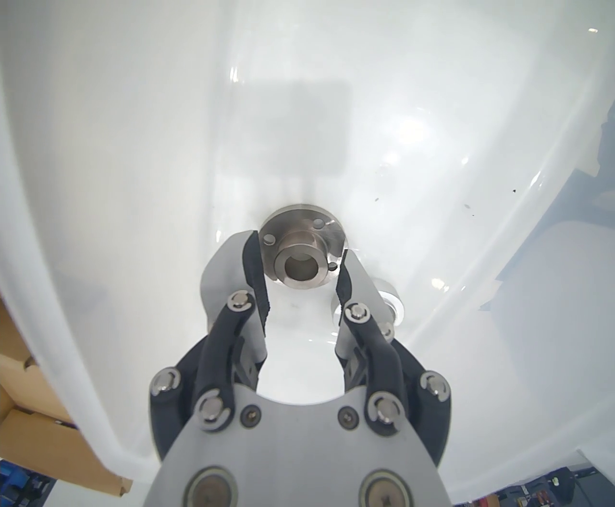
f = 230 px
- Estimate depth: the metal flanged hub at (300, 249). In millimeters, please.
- About 124 millimeters.
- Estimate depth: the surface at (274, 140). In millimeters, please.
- About 116 millimeters.
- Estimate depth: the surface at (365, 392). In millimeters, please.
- About 65 millimeters.
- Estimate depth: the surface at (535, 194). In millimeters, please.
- About 124 millimeters.
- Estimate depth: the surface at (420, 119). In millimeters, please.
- About 109 millimeters.
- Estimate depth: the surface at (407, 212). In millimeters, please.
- About 133 millimeters.
